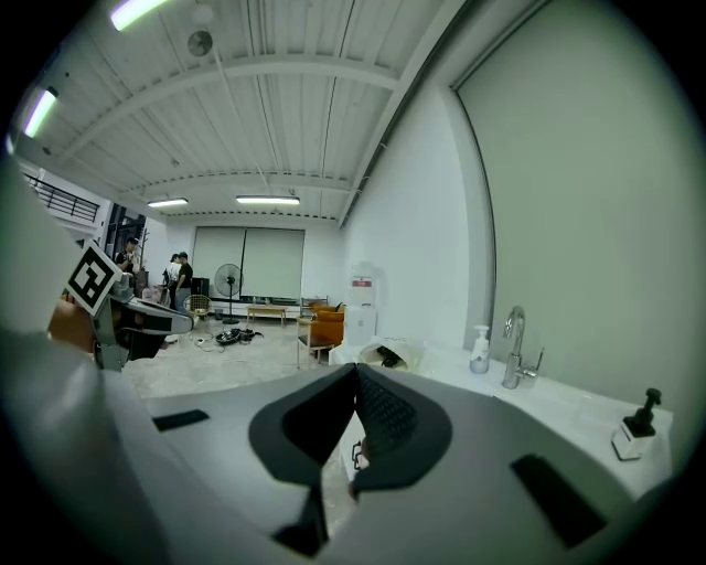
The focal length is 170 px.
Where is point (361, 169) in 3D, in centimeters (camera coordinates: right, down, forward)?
(7.0, -161.7, 213.8)

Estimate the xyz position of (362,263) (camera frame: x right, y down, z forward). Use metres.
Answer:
(0.062, -0.192, 1.717)

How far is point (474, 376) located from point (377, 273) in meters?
1.337

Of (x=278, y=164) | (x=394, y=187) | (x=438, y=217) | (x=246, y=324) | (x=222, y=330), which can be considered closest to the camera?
(x=438, y=217)

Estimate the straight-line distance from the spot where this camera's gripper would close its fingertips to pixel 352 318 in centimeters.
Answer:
154.4

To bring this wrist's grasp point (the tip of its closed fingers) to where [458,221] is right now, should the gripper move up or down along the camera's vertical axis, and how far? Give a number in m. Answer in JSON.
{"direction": "up", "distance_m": 0.342}

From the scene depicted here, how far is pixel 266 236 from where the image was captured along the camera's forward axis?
14.111ft

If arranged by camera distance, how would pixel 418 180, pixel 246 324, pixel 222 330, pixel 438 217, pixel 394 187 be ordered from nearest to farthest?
pixel 438 217 → pixel 418 180 → pixel 394 187 → pixel 222 330 → pixel 246 324

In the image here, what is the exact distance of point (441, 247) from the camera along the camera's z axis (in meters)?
0.819

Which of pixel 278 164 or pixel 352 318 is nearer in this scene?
pixel 352 318

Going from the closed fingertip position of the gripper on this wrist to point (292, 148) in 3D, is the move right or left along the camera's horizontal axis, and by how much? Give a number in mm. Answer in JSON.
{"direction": "left", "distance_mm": 892}

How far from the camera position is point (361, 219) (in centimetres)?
268.3

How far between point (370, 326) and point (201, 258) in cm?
540.8

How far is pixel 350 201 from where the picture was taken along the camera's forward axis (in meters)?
3.135

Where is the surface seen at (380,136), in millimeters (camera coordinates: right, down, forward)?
(262, -1611, 1495)

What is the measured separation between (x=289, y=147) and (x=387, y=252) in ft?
6.764

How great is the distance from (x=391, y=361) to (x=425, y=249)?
2.246ft

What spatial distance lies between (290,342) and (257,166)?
3.044 metres

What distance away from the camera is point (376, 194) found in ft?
6.477

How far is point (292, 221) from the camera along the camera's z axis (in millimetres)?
4410

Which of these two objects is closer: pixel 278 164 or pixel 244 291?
pixel 278 164

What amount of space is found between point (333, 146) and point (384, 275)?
1.925 m

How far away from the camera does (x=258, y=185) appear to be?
250.1cm

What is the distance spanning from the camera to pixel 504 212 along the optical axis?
0.598m

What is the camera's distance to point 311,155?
2086 mm

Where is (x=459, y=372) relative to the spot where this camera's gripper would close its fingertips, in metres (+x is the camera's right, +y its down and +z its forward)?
(0.391, 0.285, 0.413)

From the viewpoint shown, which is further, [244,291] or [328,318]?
[244,291]
